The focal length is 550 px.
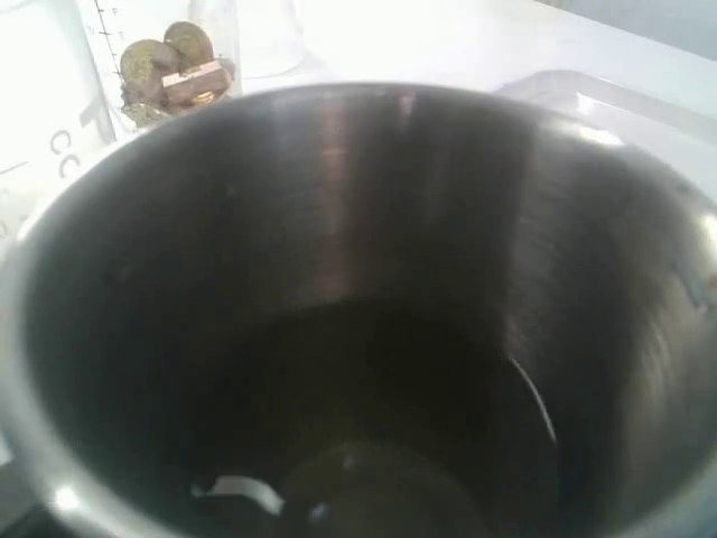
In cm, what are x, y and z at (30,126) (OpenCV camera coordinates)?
(-7.8, -2.8, 13.3)

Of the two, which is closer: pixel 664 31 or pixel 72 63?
pixel 72 63

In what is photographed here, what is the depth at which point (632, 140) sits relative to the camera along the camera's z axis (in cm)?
35.0

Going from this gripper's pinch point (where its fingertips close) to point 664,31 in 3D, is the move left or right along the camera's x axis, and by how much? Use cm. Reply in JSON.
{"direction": "right", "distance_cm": 28.5}

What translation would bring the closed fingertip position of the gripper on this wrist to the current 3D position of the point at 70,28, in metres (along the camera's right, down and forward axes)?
(-0.073, -0.088, 0.019)

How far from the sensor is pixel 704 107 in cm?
39.0

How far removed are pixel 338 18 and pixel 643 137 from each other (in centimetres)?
31.6

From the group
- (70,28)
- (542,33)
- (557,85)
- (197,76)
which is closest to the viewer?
(70,28)

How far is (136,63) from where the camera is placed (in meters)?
0.30

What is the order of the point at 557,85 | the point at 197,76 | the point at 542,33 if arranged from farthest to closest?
the point at 542,33 > the point at 557,85 > the point at 197,76

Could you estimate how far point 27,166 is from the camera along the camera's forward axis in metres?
0.14

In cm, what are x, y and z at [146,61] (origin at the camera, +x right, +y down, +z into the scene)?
(-11.4, -9.9, 30.0)

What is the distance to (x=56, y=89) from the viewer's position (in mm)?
137

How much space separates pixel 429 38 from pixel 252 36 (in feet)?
0.54

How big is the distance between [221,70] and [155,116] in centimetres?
4.6

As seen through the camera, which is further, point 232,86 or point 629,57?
point 629,57

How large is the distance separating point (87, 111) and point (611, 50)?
0.46m

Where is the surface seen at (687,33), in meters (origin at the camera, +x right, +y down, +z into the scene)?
(0.298, -0.192, 0.503)

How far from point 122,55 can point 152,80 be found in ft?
0.06

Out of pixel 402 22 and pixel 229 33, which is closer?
pixel 229 33

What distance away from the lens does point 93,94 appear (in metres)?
0.15

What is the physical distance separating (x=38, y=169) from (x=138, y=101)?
0.613ft

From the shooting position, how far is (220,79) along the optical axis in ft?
1.06

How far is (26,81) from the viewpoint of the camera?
0.423 feet

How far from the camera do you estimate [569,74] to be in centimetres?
41.6

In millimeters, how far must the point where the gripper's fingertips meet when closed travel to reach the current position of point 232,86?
259
